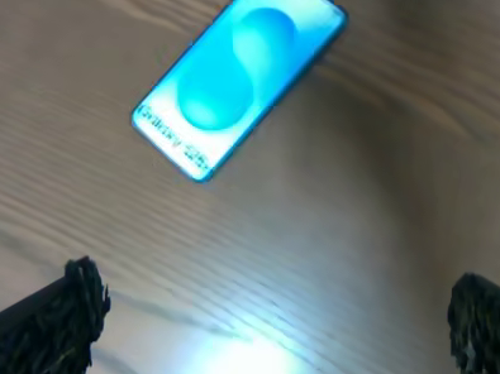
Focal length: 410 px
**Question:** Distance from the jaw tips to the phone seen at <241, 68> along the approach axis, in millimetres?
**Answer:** About 217 mm, forward only.

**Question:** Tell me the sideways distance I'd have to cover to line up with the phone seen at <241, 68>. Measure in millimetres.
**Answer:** Maybe 25 mm to the left.

